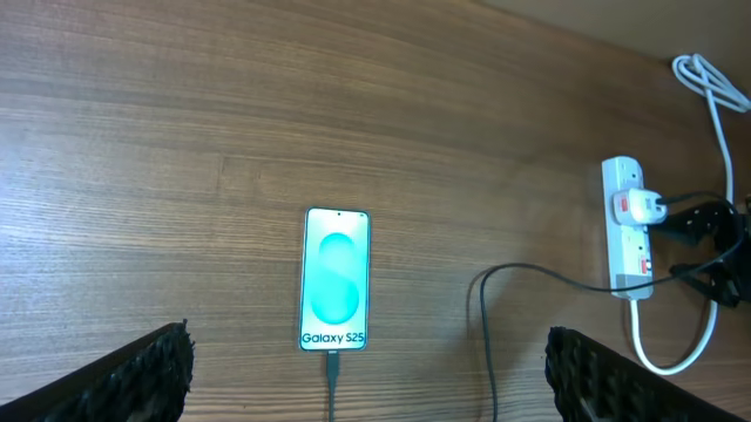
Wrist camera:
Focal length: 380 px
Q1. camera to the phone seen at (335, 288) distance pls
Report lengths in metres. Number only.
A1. 0.397

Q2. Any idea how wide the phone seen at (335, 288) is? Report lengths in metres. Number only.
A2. 0.070

